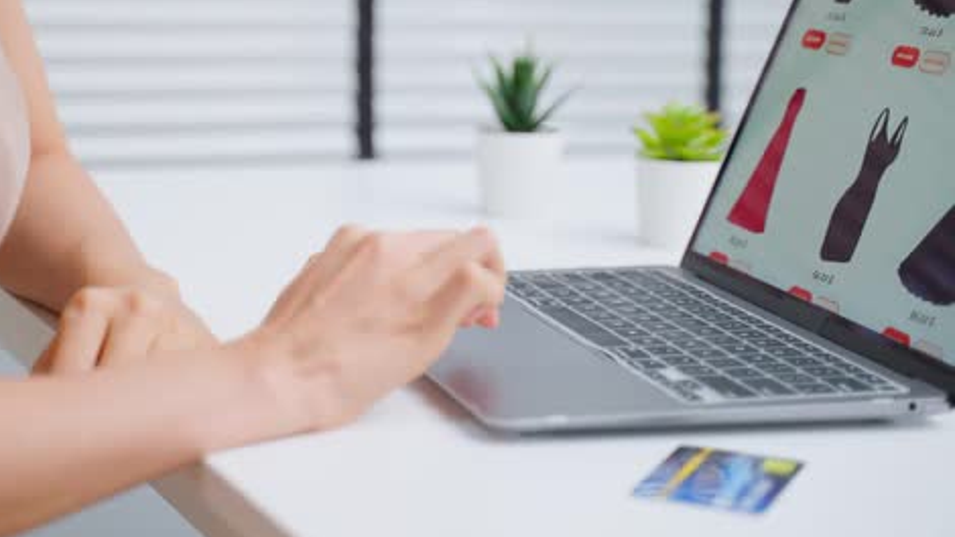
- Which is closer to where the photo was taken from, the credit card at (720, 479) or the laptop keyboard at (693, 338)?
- The credit card
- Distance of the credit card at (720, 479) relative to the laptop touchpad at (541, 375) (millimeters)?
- 127 mm
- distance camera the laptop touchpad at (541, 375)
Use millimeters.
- 1128 mm
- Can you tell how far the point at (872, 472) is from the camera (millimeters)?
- 1054 mm
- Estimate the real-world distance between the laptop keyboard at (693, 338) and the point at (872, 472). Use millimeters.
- 168 mm
